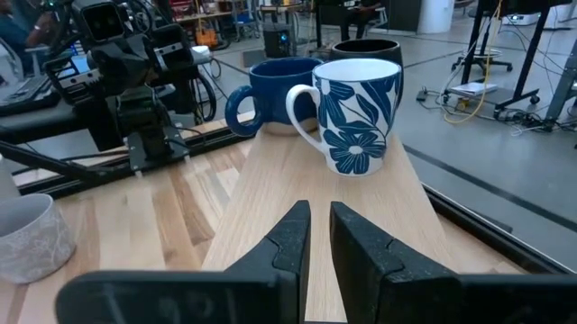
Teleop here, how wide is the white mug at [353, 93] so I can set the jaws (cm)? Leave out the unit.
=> 10.0
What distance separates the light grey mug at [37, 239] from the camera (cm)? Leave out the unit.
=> 43.1
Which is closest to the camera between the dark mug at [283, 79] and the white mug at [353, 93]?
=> white mug
